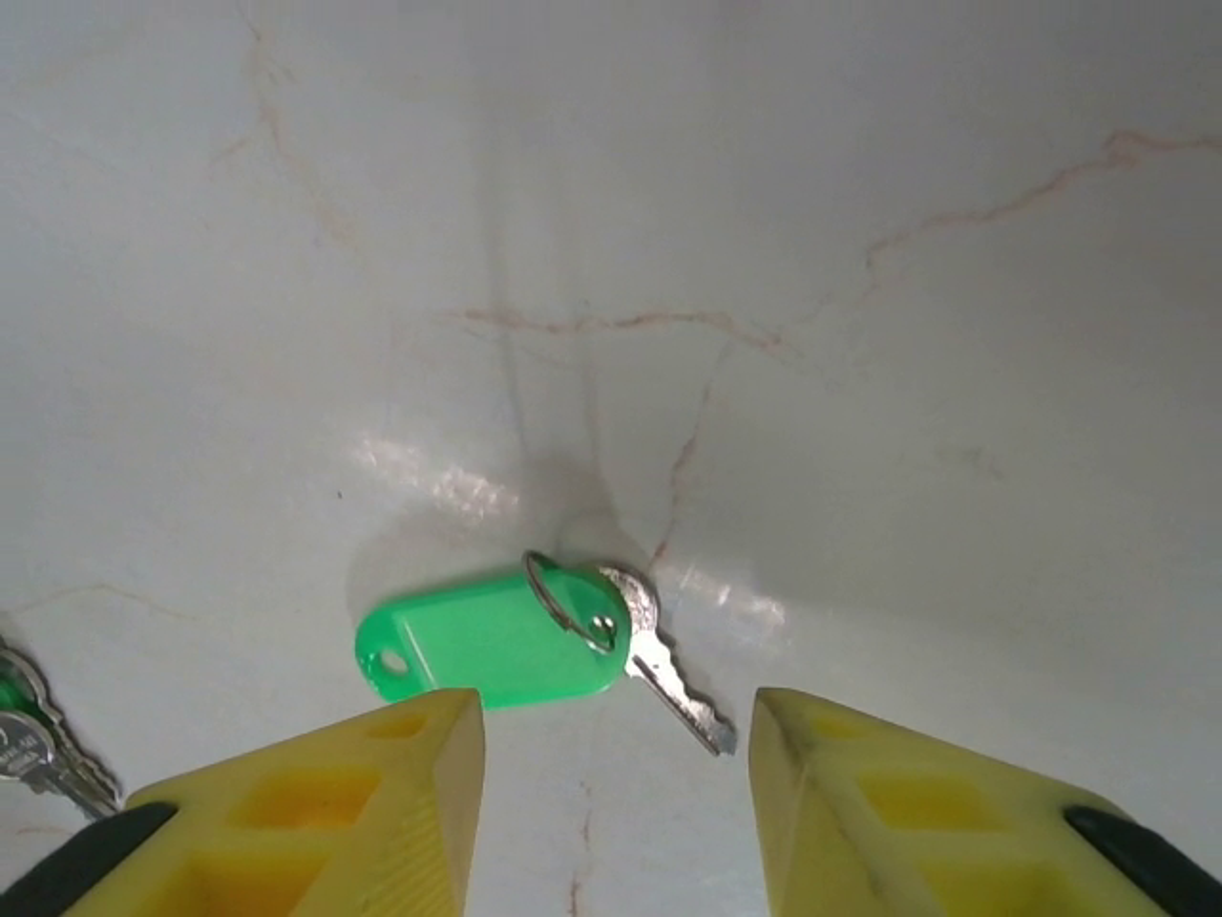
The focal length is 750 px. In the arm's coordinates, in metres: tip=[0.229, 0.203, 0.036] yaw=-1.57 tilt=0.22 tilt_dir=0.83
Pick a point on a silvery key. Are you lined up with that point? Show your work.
Silvery key: at (673, 679)
Going straight down, the gripper lands at: (642, 632)
Offset right in the image ≈ 0.005 m
Offset up in the image ≈ -0.008 m
Image right, in the arm's axes = (cos(yaw), sin(yaw)) = (cos(-1.57), sin(-1.57)) = (0.001, -1.000)
Image up, in the arm's axes = (-sin(yaw), cos(yaw)) = (1.000, 0.001)
Move = offset right × image right + offset up × image up = 0.005 × (0.001, -1.000) + (-0.008) × (1.000, 0.001) = (-0.008, -0.005) m
New position = tip + move = (0.229, 0.203) + (-0.008, -0.005) = (0.221, 0.198) m
Distance to move = √((-0.008)² + (-0.005)²) = 0.009 m
Lined up (within 0.02 m)? 0.009 < 0.02, so yes
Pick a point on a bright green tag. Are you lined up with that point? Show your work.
Bright green tag: at (493, 646)
Going straight down, the gripper lands at: (642, 632)
Offset right in the image ≈ -0.024 m
Offset up in the image ≈ -0.005 m
Image right, in the arm's axes = (cos(yaw), sin(yaw)) = (cos(-1.57), sin(-1.57)) = (0.001, -1.000)
Image up, in the arm's axes = (-sin(yaw), cos(yaw)) = (1.000, 0.001)
Move = offset right × image right + offset up × image up = -0.024 × (0.001, -1.000) + (-0.005) × (1.000, 0.001) = (-0.005, 0.024) m
New position = tip + move = (0.229, 0.203) + (-0.005, 0.024) = (0.224, 0.227) m
Distance to move = √((-0.005)² + 0.024²) = 0.025 m
Lined up (within 0.02 m)? 0.025 ≥ 0.02, so no
